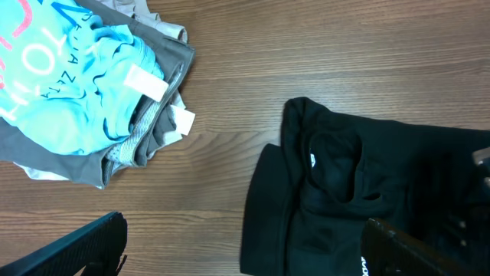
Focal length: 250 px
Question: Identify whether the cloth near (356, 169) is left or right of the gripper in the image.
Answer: right

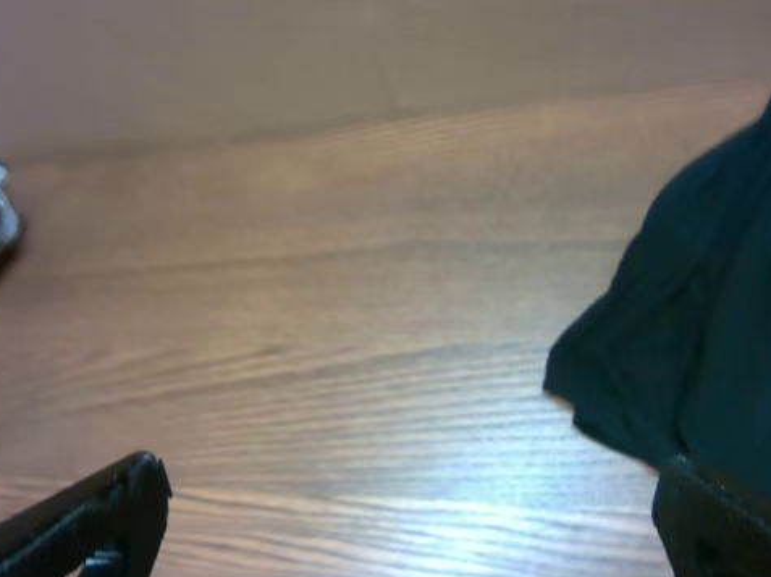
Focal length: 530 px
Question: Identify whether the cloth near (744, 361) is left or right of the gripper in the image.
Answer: right

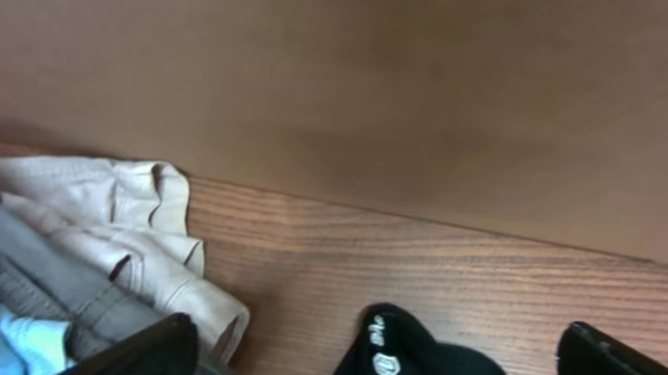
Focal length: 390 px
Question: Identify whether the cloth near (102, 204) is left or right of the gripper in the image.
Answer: left

